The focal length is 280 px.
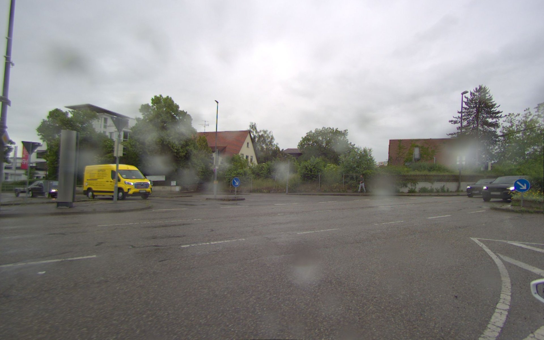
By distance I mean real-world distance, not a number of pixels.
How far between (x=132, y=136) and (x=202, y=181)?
10054 millimetres

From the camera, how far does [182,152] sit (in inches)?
1443

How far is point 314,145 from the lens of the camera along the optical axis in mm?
72851

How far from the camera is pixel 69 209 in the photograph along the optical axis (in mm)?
10149

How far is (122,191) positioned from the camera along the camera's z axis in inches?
737

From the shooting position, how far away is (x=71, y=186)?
11.5m

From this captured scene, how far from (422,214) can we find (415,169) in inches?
882

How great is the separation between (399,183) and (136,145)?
101 ft

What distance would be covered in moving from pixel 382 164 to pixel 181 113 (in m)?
24.9

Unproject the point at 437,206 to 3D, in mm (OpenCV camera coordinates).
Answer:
(7710, 1555, 13142)

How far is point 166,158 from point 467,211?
3106 cm

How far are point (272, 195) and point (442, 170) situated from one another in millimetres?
20876

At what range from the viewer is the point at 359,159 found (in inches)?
1132

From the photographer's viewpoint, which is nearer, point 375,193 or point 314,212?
point 314,212

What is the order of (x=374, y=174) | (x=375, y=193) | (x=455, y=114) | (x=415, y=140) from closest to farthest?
(x=375, y=193) < (x=374, y=174) < (x=455, y=114) < (x=415, y=140)

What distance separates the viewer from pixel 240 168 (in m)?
32.1

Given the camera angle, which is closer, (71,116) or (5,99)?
(5,99)

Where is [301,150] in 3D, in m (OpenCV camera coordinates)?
(7.22, -5.50, 73.00)

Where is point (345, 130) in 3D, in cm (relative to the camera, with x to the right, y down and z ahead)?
(1912, -1079, 7507)

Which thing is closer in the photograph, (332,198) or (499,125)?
(332,198)

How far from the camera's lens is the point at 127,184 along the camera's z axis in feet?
60.9

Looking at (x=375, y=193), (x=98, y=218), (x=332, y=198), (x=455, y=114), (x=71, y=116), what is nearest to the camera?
(x=98, y=218)

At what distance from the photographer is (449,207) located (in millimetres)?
12399
